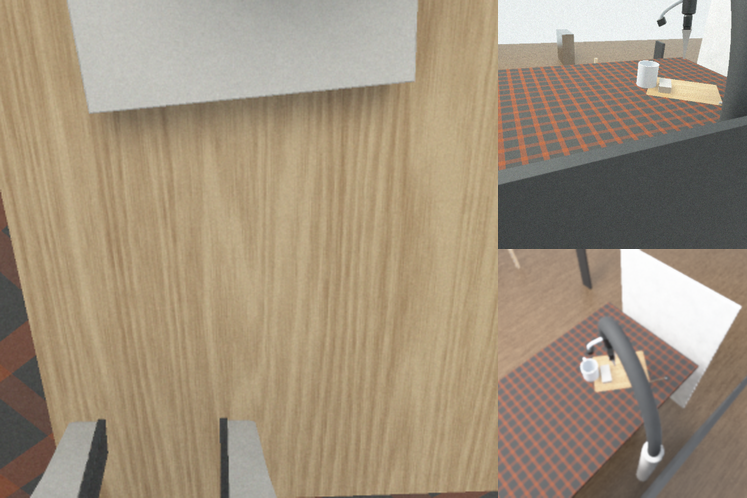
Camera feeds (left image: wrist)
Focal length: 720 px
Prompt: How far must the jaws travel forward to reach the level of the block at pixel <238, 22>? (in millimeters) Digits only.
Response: 101

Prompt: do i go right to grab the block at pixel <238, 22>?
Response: Yes

